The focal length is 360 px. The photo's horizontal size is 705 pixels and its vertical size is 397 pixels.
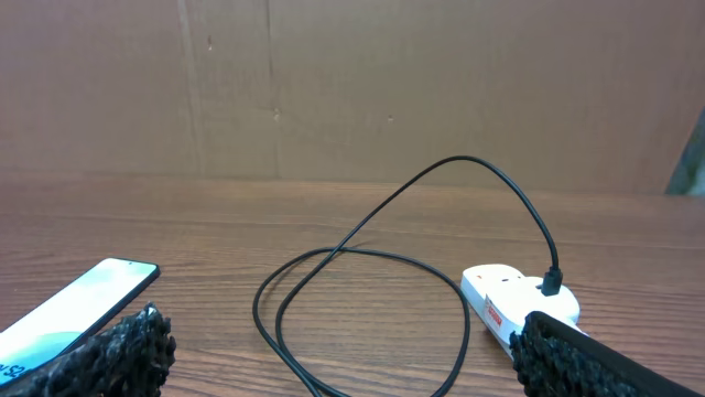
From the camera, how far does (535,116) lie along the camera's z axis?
56.7cm

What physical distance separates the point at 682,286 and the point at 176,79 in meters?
0.75

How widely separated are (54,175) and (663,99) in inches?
41.04

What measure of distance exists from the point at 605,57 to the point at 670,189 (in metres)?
0.26

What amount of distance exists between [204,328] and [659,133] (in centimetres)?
70.2

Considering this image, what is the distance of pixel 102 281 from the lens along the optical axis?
1.243ft

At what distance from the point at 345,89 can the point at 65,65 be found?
48.0 cm

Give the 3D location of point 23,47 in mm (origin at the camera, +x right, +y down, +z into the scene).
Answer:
(-548, -250, 597)

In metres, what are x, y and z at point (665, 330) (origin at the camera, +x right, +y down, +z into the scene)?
(0.297, 0.125, 0.332)

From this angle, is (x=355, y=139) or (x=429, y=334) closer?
(x=429, y=334)

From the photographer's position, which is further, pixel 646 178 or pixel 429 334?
pixel 646 178

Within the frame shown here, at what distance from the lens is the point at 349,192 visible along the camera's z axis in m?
0.60

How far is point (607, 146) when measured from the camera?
0.57m

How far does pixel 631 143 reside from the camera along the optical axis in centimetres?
57.1

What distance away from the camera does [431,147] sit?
603 mm

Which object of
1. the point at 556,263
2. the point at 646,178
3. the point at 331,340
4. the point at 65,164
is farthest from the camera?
the point at 65,164

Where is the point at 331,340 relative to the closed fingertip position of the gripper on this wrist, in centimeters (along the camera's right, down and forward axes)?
(-1.6, 9.4, 22.7)

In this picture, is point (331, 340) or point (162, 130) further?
point (162, 130)

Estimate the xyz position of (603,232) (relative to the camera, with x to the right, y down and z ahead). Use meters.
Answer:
(0.351, 0.049, 0.491)

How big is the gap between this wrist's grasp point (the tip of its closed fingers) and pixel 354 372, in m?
0.23

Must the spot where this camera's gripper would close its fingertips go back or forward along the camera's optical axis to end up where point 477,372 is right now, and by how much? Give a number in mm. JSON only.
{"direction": "forward", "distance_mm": 198}

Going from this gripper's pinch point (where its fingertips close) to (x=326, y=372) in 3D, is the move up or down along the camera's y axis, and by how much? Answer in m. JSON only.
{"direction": "down", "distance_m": 0.109}

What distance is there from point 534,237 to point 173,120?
608 millimetres

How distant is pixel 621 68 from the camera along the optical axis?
1.730 ft

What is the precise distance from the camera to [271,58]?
570mm

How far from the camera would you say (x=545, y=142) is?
1.910 ft

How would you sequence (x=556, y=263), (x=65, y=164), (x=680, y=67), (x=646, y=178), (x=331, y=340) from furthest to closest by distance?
(x=65, y=164)
(x=646, y=178)
(x=680, y=67)
(x=331, y=340)
(x=556, y=263)
